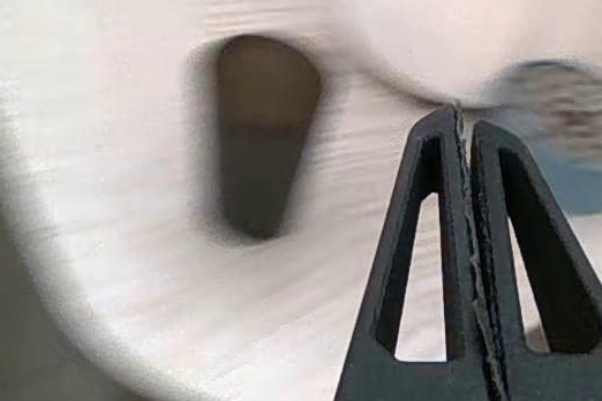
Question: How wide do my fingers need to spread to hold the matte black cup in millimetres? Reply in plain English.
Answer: The matte black cup measures 50 mm across.

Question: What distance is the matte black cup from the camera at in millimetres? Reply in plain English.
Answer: Measured from the camera, the matte black cup is 457 mm away.

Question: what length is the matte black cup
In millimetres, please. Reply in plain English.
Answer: At full length, the matte black cup measures close to 124 mm.

